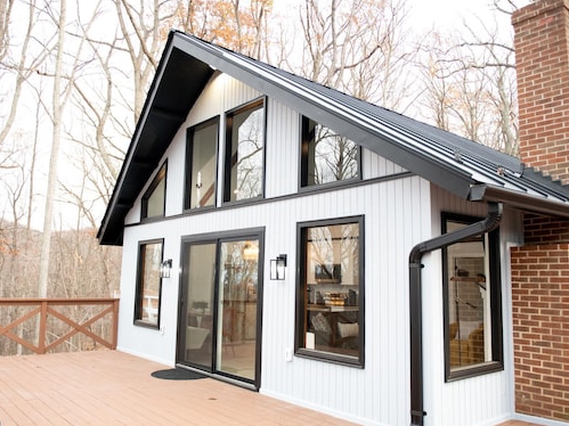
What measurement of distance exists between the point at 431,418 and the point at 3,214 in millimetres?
17431

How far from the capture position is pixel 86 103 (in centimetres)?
1530

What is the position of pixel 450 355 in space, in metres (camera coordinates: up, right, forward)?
(-1.26, 1.47, 4.30)

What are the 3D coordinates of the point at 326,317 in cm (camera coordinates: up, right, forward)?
(-110, 44, 512)

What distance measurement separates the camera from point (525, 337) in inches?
190

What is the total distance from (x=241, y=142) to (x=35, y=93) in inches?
503

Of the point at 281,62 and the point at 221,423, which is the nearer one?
the point at 221,423

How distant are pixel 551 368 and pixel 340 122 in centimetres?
308

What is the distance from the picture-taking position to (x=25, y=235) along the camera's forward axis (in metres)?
17.8

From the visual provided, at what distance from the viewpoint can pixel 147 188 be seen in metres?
8.76

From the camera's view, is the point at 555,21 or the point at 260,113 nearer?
the point at 555,21

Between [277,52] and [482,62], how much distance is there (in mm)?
6489

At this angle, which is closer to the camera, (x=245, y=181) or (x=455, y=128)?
(x=245, y=181)

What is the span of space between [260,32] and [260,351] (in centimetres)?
1038

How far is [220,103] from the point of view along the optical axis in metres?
7.23

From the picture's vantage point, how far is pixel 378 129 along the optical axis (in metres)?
4.36

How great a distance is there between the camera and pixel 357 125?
14.8 feet

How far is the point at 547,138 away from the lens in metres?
5.11

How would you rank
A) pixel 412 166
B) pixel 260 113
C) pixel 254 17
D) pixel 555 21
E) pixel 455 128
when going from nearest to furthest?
pixel 412 166 → pixel 555 21 → pixel 260 113 → pixel 254 17 → pixel 455 128

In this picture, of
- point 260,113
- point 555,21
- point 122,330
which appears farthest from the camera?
point 122,330

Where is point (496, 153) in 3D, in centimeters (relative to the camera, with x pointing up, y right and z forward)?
(104, 367, 836)

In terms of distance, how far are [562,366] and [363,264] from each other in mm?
2045

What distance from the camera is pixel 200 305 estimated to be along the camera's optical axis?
699 centimetres
